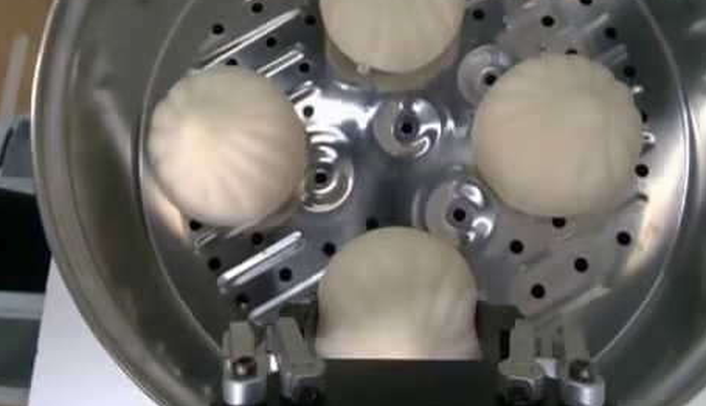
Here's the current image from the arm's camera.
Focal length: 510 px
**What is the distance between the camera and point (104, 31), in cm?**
23.8

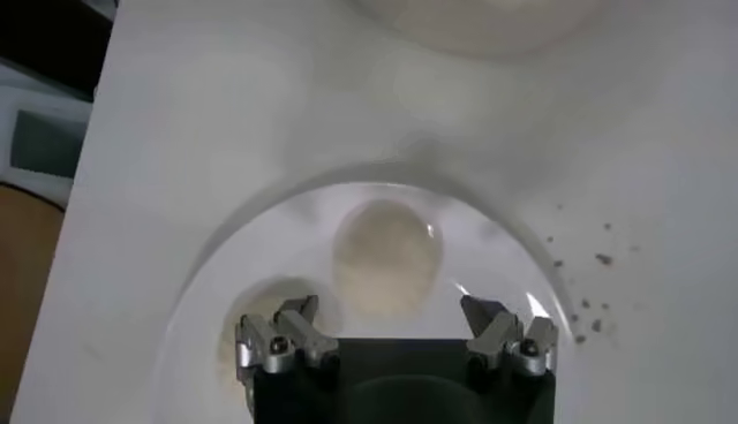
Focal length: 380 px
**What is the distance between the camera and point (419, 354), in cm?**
15.8

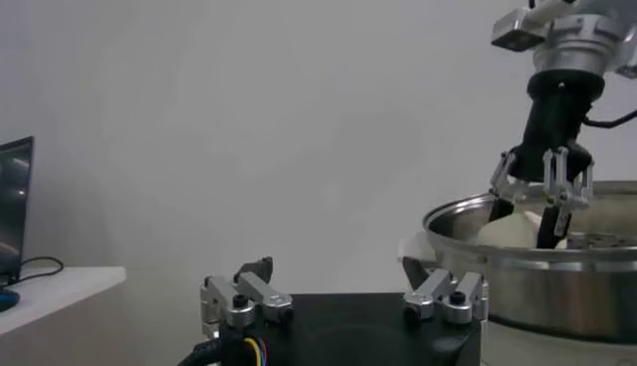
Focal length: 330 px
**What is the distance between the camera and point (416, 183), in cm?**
68.9

